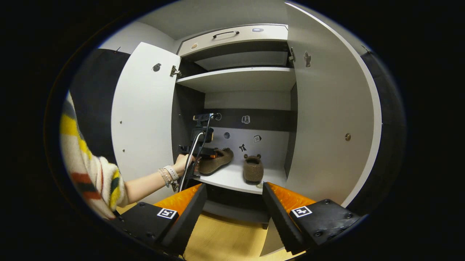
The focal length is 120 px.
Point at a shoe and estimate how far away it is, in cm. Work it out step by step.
Location: (252, 163)
Edge pixels: (243, 168), (263, 168)
Size in the image = 263 - 243 = 20 px
Physical size ≈ 7.4 cm
Distance = focal length · physical size / size in the image = 120 · 7.4 / 20 = 44.4 cm
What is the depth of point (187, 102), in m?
0.542
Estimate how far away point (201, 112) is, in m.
0.679
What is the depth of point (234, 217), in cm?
35.5
